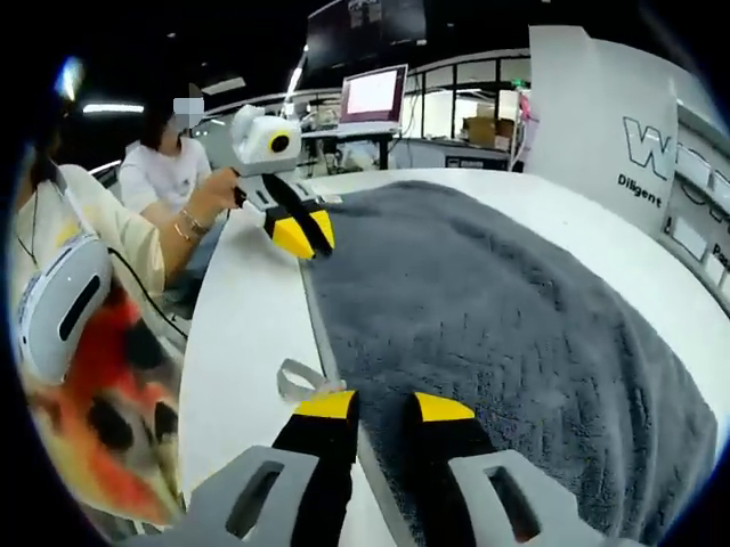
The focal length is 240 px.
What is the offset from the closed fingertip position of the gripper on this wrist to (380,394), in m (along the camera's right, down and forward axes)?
(-0.010, 0.008, 0.002)

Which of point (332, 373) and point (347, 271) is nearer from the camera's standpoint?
point (332, 373)

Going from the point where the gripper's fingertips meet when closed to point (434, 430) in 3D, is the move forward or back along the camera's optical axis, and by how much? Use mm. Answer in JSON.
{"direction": "back", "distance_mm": 51}

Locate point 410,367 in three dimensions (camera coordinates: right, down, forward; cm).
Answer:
(2.0, 5.2, 14.3)

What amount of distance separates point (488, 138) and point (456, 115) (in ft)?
4.819

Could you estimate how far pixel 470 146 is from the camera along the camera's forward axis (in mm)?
2079

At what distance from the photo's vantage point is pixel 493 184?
59.0 cm

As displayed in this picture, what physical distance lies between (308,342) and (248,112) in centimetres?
25.4

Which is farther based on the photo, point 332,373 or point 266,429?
point 332,373

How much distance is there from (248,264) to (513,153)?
2.775 m

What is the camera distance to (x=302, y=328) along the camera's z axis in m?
0.175

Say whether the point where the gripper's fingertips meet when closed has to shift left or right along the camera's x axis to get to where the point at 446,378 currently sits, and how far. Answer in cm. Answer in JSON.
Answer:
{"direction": "right", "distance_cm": 3.0}

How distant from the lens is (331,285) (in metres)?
0.211

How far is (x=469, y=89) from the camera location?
2838 mm

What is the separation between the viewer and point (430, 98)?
3652 mm

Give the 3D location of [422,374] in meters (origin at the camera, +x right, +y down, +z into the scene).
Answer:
(0.027, 0.055, 0.139)

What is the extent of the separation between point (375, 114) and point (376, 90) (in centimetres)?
10.1

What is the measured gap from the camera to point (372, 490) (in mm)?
85

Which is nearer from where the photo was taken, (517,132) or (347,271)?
(347,271)

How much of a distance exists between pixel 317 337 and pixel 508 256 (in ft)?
0.693

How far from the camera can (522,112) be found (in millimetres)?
1646

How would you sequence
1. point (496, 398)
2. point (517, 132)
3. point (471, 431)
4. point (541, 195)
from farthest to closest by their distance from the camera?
point (517, 132) > point (541, 195) > point (496, 398) > point (471, 431)

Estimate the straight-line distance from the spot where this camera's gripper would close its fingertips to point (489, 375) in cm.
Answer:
5.8

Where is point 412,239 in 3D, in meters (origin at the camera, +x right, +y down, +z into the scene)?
(0.039, -0.051, 0.269)

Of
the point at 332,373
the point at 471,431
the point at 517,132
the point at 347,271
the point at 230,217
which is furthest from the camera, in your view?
the point at 517,132

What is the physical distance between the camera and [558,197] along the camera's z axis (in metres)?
0.573

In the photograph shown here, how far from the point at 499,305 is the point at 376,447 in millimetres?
142
